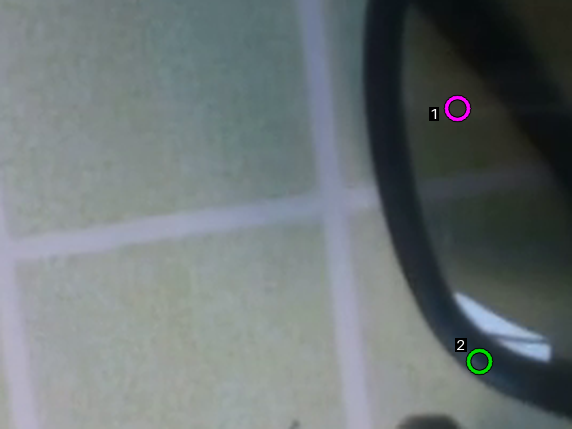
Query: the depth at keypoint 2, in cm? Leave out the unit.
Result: 16
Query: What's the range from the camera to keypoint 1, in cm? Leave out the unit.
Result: 16
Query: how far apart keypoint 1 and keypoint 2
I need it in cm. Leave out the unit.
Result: 3
